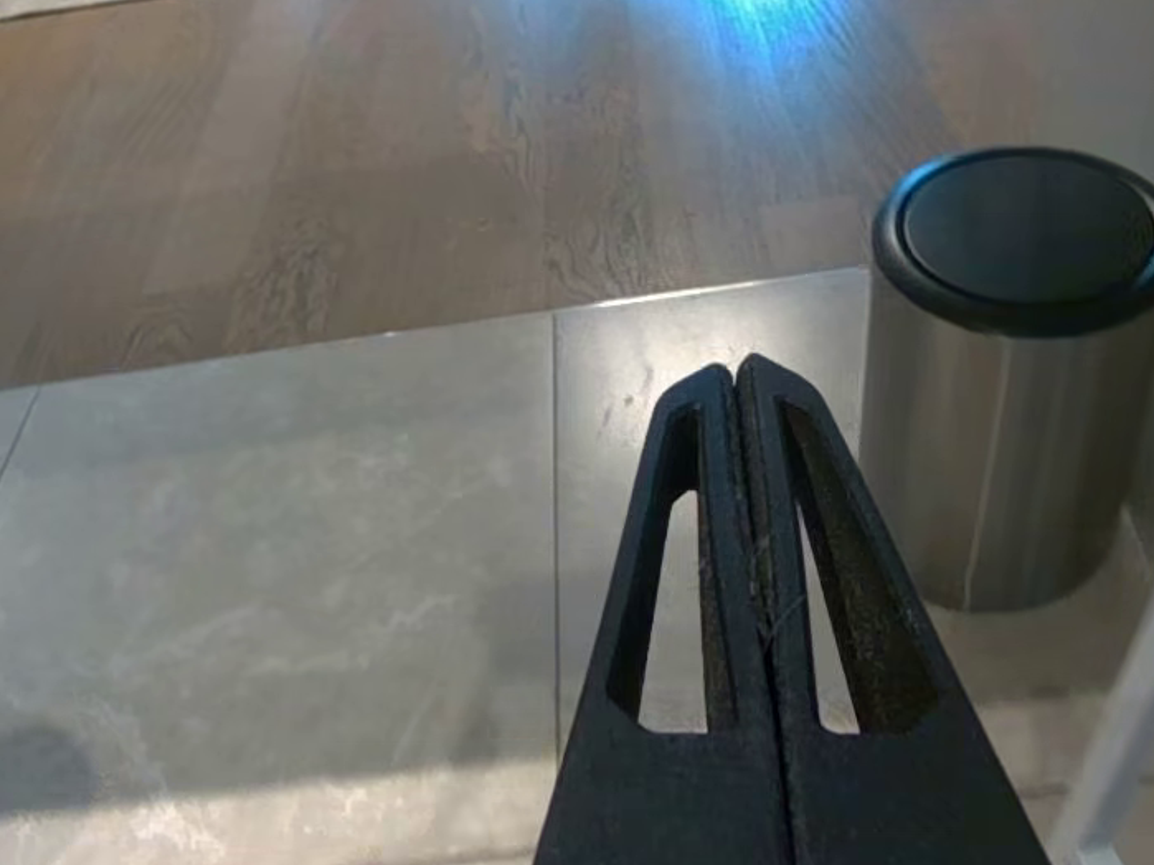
Depth reading at the trash bin? Tell me briefly.
The trash bin appears at a camera distance of 69.6cm.
Would a 9cm slot accommodate the trash bin widthwise?
nope
Could you tell me how long the trash bin is in the real world? Tell me briefly.
Along its longest axis, the trash bin measures 34.5cm.
